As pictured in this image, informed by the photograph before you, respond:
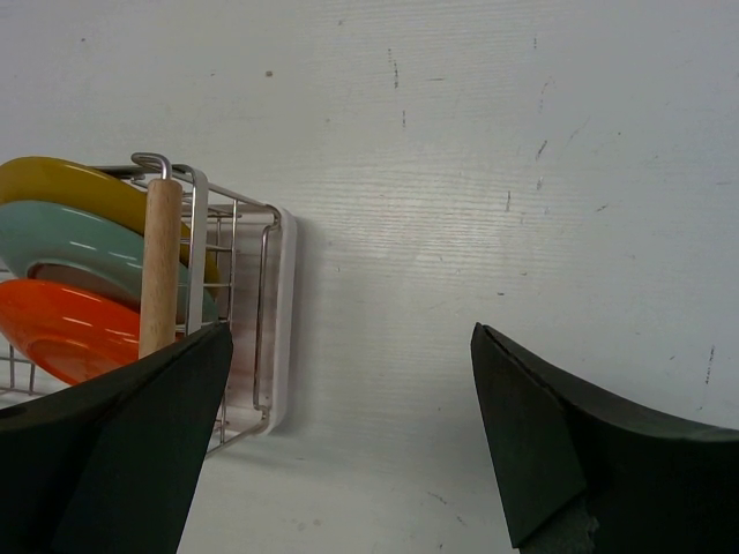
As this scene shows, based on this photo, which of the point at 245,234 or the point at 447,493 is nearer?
the point at 447,493

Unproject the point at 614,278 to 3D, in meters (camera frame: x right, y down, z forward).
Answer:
(0.172, -0.004, 0.315)

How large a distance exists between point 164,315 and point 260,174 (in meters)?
0.212

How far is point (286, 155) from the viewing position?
380 millimetres

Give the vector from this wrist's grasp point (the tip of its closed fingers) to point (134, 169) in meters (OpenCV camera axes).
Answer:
(-0.123, -0.079, 0.096)

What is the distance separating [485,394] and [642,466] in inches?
3.04

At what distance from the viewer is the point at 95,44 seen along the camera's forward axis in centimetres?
43.3

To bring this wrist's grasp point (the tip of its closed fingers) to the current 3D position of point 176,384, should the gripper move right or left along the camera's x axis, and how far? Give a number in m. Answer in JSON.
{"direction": "left", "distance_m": 0.040}

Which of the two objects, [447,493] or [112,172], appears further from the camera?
[447,493]

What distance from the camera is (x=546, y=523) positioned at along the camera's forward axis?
89mm

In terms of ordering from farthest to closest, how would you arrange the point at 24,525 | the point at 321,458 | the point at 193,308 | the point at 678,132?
the point at 321,458
the point at 678,132
the point at 193,308
the point at 24,525

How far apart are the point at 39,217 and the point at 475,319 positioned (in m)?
0.286

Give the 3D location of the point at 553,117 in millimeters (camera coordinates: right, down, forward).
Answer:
(134, -121, 327)

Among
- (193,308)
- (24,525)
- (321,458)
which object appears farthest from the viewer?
(321,458)

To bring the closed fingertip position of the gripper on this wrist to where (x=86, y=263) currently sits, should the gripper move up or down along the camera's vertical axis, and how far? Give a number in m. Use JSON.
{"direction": "up", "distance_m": 0.028}

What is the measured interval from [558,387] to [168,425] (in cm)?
8.7

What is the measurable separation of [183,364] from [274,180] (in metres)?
0.293

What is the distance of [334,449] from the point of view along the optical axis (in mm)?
364

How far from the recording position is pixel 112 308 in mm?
254

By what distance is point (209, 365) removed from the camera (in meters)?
0.130

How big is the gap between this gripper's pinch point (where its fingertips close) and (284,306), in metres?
0.206

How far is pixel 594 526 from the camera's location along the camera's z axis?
0.072 metres

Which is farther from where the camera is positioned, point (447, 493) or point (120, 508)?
point (447, 493)

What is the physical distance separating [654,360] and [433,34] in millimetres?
290

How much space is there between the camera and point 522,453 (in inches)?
4.04

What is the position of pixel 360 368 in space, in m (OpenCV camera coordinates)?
(-0.007, 0.067, 0.360)

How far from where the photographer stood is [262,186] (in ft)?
1.262
